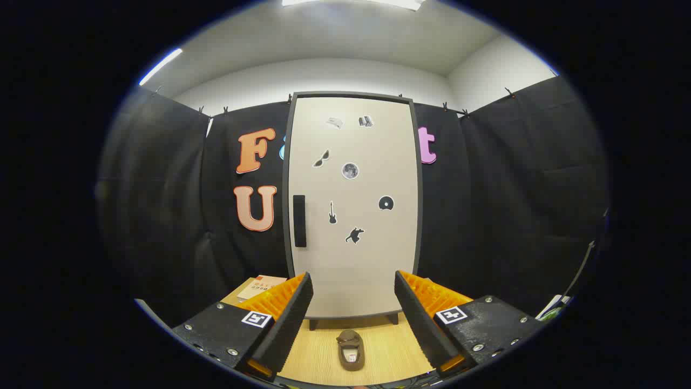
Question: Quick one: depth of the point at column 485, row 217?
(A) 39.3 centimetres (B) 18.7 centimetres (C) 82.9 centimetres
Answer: C

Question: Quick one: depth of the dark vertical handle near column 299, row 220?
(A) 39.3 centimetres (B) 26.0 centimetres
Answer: A

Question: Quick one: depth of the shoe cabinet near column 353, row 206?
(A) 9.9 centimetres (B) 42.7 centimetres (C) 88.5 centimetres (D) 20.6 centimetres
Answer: B

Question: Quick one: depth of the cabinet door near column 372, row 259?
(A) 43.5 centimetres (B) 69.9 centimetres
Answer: A

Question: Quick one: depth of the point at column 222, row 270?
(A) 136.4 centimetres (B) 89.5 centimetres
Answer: B

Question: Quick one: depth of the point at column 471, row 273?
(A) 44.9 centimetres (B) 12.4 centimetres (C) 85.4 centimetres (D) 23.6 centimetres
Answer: C

